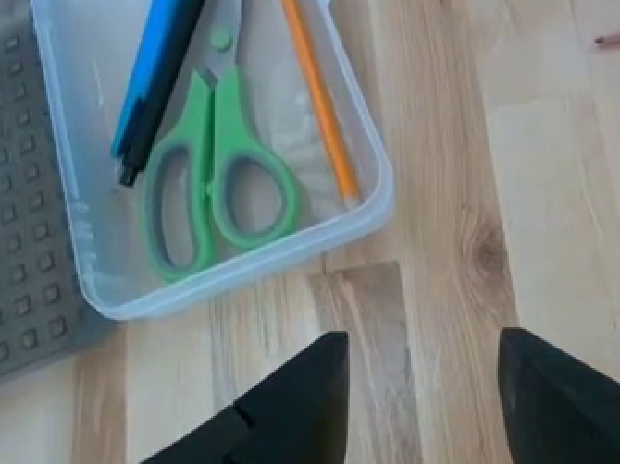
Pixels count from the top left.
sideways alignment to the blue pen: left 11.6 centimetres
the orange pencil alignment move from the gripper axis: left 3.7 centimetres, up 4.0 centimetres
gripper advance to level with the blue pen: 20.5 centimetres
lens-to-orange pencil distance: 26.9 centimetres
